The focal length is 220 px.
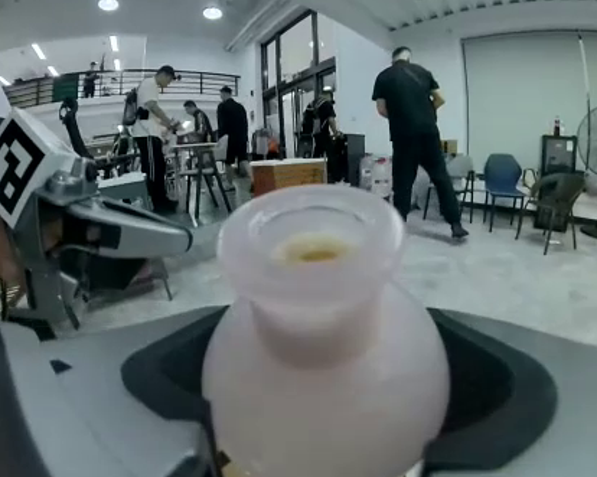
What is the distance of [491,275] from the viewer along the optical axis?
3.616 ft

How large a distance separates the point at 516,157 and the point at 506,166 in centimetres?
76.9

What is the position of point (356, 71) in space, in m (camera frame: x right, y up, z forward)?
(0.997, 3.057, 3.166)

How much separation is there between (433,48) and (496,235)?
284.1 centimetres

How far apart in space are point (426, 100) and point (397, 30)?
2406mm

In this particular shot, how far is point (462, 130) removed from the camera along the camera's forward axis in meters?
2.278

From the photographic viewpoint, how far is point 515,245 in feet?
4.440

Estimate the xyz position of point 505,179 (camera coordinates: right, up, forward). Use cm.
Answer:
(218.6, 56.7, 162.8)

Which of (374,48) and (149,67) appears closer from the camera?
(374,48)

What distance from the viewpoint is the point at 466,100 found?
2121 millimetres

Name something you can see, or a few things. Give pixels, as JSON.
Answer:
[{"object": "container", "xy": [320, 339]}]

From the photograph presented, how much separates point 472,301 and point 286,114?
5.983m

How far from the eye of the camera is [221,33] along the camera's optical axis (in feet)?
17.100

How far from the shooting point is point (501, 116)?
1844mm

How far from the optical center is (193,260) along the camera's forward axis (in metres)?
1.797

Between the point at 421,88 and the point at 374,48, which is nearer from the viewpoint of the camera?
the point at 421,88

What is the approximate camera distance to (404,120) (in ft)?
4.705

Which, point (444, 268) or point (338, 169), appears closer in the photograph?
point (444, 268)
